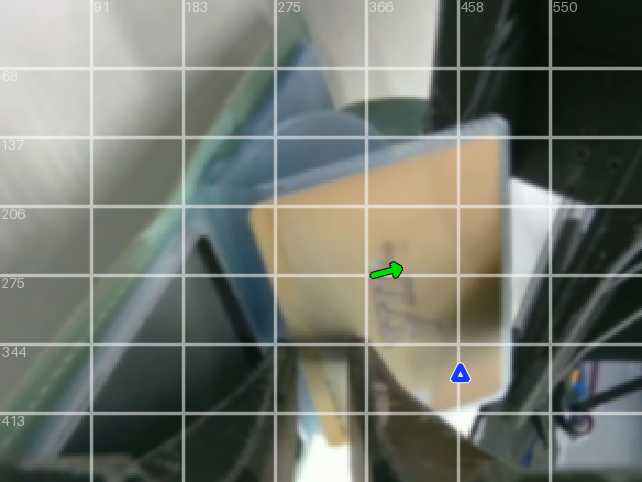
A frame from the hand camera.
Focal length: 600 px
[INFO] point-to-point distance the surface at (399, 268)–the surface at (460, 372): 4cm
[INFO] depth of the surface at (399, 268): 14cm
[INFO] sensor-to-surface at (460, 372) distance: 16cm
